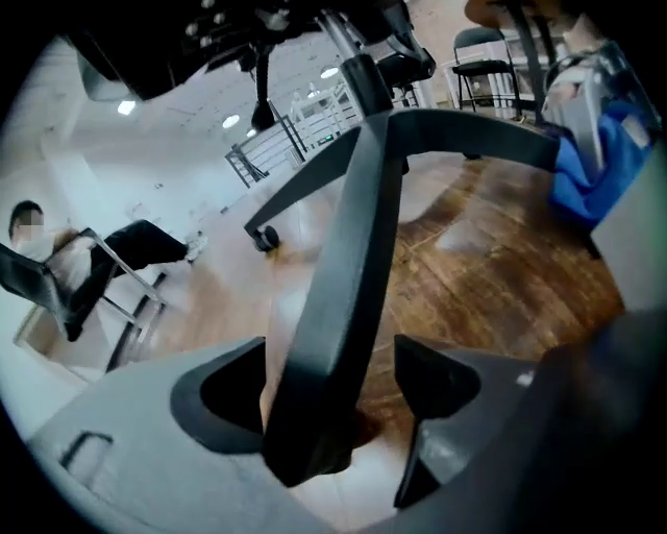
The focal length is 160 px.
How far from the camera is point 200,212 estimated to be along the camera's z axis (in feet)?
9.221

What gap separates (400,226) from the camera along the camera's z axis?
25.0 cm

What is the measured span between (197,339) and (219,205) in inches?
153.07

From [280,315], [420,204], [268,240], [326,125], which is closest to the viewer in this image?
[280,315]

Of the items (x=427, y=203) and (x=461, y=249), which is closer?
(x=461, y=249)

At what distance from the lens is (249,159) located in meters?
2.922

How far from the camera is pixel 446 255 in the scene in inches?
6.92

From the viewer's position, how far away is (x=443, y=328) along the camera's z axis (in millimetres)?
127

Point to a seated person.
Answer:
(105, 256)

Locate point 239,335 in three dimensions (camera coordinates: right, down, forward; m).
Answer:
(-0.163, 0.129, 0.242)

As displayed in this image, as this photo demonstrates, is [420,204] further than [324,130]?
No

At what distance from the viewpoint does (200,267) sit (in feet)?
2.472

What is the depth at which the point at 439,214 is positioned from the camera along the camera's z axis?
22.7 centimetres

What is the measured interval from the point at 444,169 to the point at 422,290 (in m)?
0.362

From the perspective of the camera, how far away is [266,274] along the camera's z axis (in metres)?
0.337

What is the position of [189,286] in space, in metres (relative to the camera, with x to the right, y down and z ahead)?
(-0.740, 0.123, 0.654)

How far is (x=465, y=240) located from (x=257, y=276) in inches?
15.64

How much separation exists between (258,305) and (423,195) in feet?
1.275
